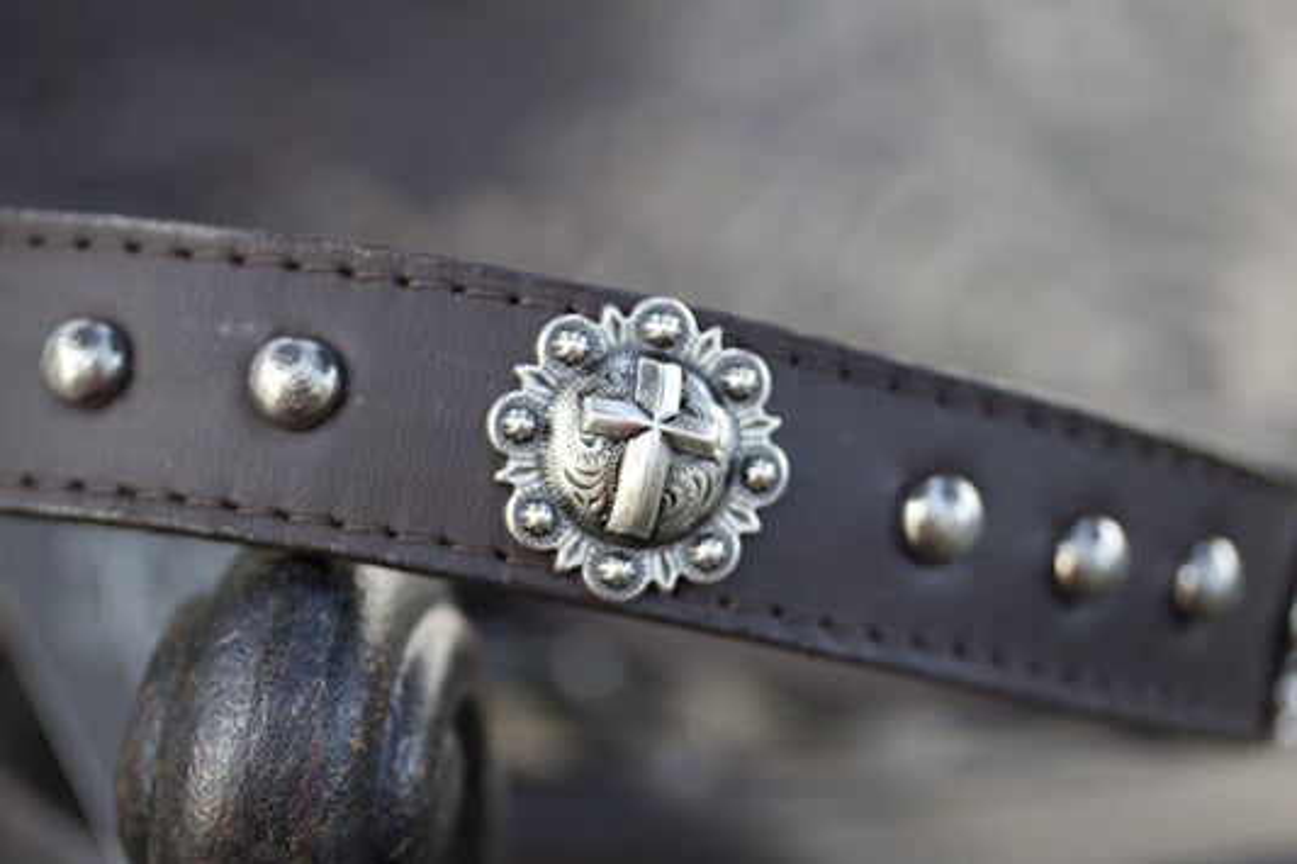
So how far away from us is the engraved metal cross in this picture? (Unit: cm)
~18.3cm.
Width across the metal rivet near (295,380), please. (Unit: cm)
~1.0cm.
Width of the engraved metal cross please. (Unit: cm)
~1.5cm.
